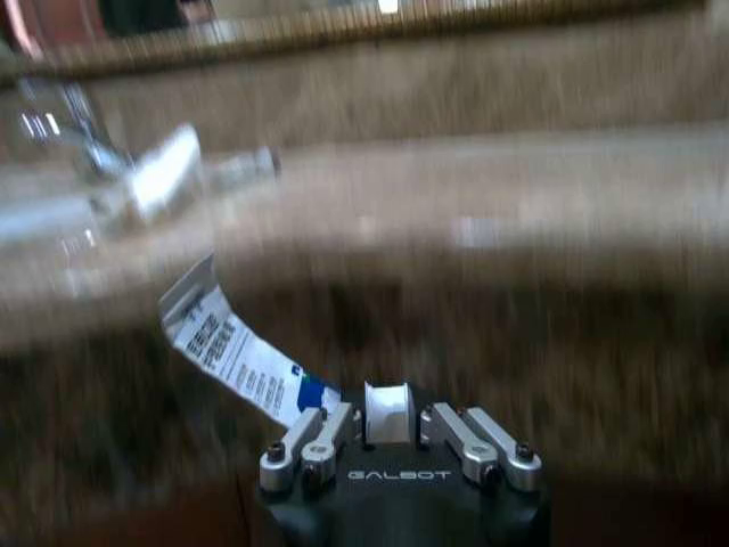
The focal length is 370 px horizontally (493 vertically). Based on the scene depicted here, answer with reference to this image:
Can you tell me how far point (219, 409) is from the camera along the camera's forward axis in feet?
1.251

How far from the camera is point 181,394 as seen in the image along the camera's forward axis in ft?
1.205

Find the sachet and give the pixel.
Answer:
(228, 342)
